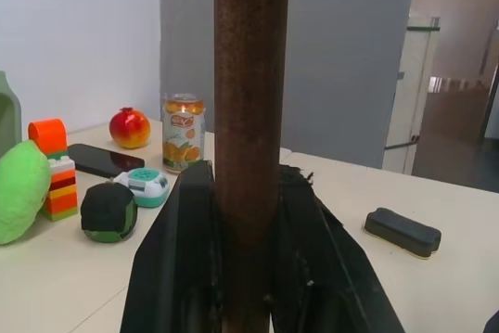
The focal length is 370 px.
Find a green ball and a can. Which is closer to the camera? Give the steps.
Green ball: pixel (109, 212), depth ~ 36.3 cm
Can: pixel (183, 131), depth ~ 53.8 cm
Compare the depths: 36.3 < 53.8
Closer: green ball
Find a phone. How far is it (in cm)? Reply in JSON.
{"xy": [104, 161], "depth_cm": 56.9}
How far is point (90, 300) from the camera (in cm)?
30.0
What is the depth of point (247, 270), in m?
0.073
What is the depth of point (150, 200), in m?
0.439
